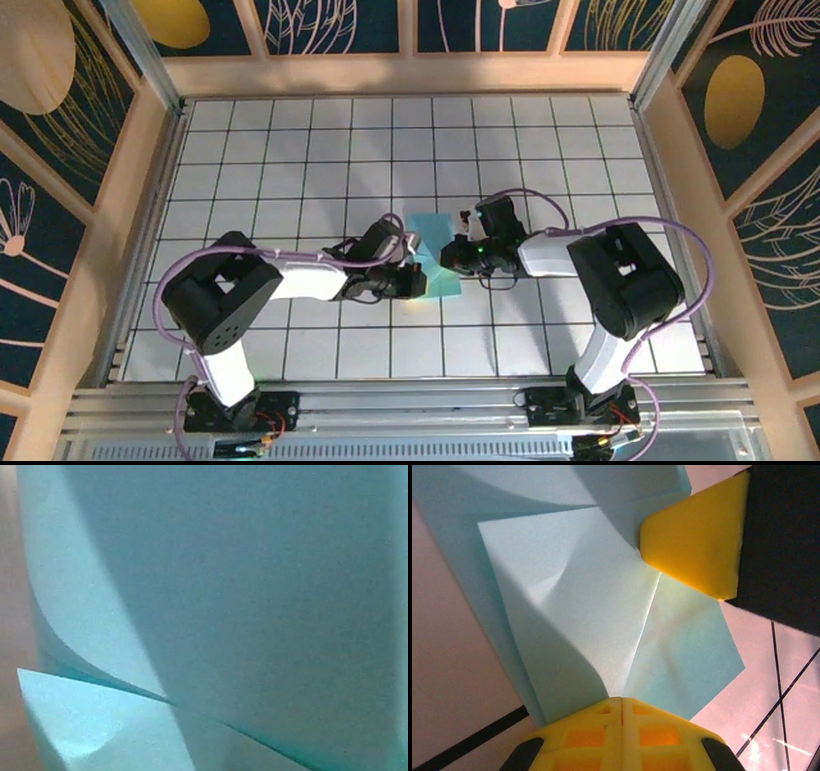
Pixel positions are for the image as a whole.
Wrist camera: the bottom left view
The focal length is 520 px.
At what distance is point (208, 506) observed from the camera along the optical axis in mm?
85

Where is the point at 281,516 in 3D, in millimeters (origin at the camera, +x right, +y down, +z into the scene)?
(11, -15, 76)

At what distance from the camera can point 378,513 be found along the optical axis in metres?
0.066

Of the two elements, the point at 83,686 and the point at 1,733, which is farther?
the point at 1,733

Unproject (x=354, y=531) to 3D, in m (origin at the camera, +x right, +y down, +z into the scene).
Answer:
(0.020, -0.011, 0.069)

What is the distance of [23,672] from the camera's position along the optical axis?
13.5cm

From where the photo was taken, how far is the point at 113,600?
0.349ft

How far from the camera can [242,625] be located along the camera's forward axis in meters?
0.084

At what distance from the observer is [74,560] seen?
0.371 feet

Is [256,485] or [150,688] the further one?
[150,688]

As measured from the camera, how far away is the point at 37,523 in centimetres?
12.1

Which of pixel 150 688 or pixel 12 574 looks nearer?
pixel 150 688

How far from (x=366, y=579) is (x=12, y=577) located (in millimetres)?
101

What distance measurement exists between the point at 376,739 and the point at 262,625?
0.024 metres

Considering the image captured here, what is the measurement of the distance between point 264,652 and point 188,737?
0.025m

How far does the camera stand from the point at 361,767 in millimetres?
74

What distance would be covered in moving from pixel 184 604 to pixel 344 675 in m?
0.032
